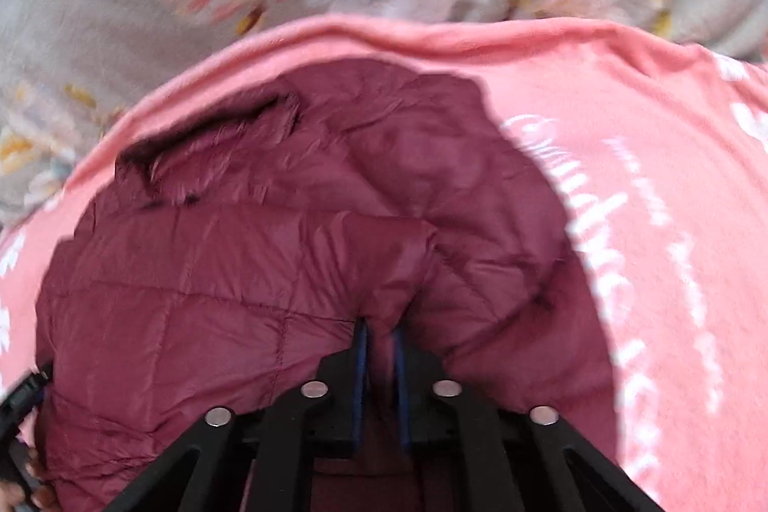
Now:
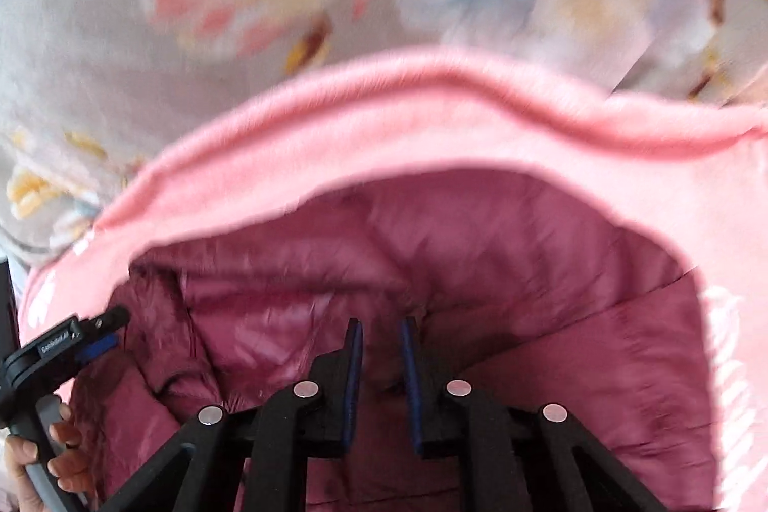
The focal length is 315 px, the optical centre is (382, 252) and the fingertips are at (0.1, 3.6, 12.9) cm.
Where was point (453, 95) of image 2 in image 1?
[334, 39]
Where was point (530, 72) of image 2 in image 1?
[377, 20]
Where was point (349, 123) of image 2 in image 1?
[272, 63]
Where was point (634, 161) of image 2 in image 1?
[459, 65]
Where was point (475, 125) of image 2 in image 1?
[345, 53]
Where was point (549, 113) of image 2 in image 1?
[391, 40]
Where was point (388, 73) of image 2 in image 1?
[296, 30]
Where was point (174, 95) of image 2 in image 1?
[162, 51]
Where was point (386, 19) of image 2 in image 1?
[296, 1]
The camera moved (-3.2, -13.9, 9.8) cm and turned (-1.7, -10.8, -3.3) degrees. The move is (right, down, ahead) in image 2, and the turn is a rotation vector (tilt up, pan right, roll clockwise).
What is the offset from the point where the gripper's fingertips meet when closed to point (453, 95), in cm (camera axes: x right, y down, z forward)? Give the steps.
In image 1: (334, 39)
Lens distortion: too large to triangulate
Depth by eye ≈ 17.7 cm
Right of the camera ≈ 4.4 cm
Down from the camera ≈ -9.9 cm
From the fingertips = (right, down, depth) - fingertips = (4.4, -9.9, 17.7) - (0.1, 3.6, 12.9) = (4.3, -13.5, 4.8) cm
Between the fingers? no
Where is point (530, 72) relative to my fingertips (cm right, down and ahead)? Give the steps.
In image 1: (377, 20)
Lens distortion: too large to triangulate
Depth by eye ≈ 15.2 cm
Right of the camera ≈ 8.9 cm
Down from the camera ≈ -10.9 cm
From the fingertips = (right, down, depth) - fingertips = (8.9, -10.9, 15.2) - (0.1, 3.6, 12.9) = (8.8, -14.5, 2.3) cm
Between the fingers? no
